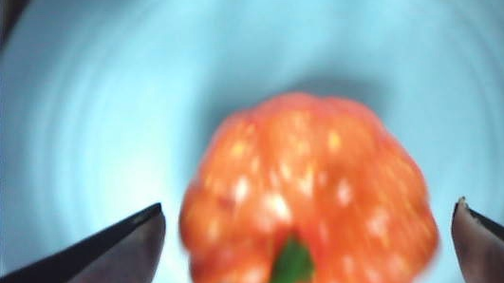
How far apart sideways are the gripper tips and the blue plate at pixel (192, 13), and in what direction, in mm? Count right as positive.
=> -44
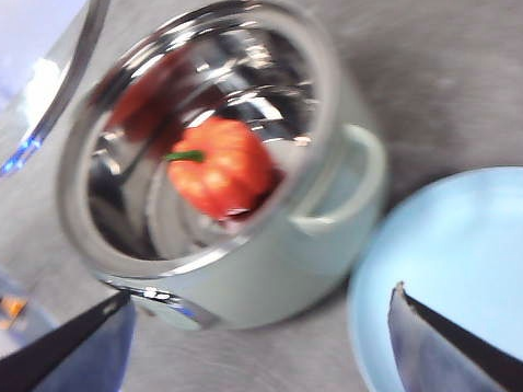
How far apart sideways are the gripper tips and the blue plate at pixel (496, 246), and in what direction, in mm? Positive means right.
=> 164
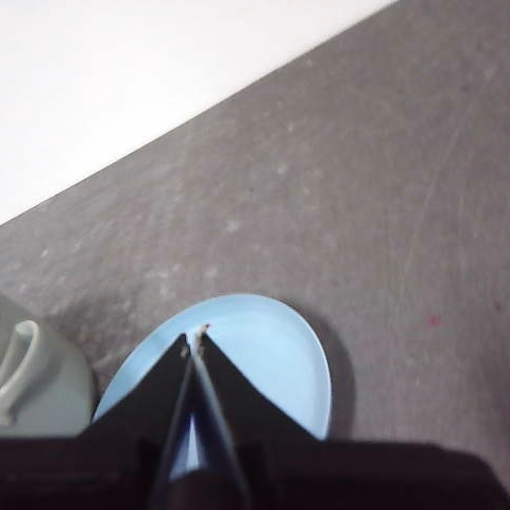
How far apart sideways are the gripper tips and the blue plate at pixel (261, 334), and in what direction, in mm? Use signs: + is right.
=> 55
